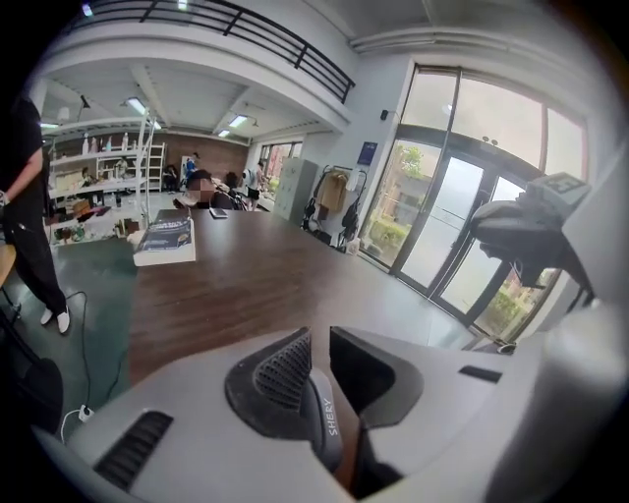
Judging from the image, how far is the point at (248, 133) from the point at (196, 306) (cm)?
approximately 698.0 centimetres
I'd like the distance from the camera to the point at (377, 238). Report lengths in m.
approximately 2.889 metres
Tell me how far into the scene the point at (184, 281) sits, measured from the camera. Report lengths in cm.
approximately 28.9 centimetres
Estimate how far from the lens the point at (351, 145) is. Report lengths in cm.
approximately 261.2 centimetres
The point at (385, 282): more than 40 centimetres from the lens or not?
yes
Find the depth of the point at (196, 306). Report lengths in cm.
approximately 25.1 centimetres
